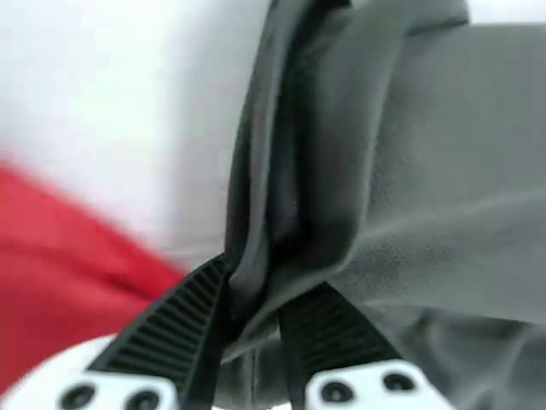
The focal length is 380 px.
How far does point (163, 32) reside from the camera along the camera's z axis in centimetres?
8.7

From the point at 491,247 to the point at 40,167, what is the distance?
13.1 cm

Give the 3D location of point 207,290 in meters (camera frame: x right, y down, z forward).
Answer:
(-0.018, 0.023, 0.103)

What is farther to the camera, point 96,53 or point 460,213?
point 460,213

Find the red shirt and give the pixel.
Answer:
(60, 248)

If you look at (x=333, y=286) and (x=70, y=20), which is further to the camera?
(x=333, y=286)

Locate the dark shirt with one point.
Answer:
(409, 171)

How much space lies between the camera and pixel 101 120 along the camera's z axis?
9.6cm

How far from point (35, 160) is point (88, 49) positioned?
0.03m

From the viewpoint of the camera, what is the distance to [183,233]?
11.5 centimetres

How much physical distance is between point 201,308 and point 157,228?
0.097 feet

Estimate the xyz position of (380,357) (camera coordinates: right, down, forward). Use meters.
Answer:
(0.023, 0.032, 0.082)

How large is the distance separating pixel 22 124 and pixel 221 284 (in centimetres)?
6.4

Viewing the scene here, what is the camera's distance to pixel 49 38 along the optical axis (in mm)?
86

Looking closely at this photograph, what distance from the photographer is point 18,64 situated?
8.9cm

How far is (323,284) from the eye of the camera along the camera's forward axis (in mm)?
108

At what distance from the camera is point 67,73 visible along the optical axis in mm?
90

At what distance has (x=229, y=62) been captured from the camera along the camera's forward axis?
91 millimetres
